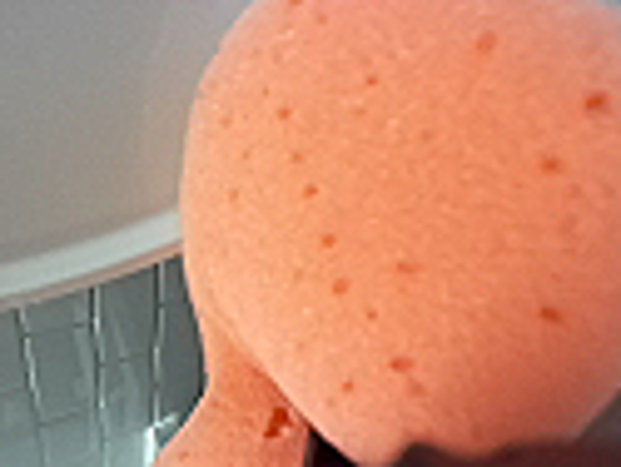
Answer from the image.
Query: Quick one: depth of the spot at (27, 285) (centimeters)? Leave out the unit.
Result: 16
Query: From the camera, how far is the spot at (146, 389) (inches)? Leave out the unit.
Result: 24
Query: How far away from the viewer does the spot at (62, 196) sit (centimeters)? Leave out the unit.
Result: 16
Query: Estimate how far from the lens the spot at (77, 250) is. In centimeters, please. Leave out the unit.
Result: 17
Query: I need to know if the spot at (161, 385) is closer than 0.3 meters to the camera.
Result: no
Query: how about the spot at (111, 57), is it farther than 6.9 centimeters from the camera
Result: yes
